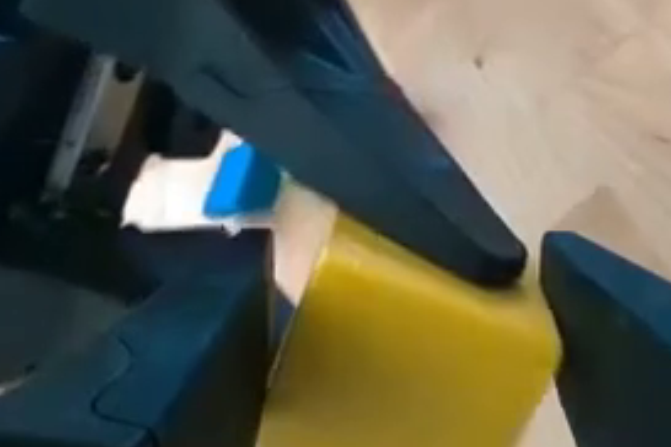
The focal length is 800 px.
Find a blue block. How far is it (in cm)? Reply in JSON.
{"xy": [244, 192], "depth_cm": 38.8}
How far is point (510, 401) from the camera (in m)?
0.090
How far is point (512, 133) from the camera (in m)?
0.307
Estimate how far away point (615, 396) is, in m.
0.085
